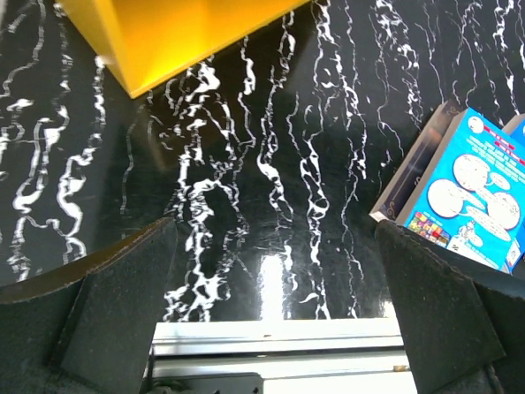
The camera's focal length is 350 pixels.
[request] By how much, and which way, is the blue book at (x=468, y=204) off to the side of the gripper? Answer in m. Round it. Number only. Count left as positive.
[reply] -0.22
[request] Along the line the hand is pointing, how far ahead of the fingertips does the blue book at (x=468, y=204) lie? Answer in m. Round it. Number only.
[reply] 0.17
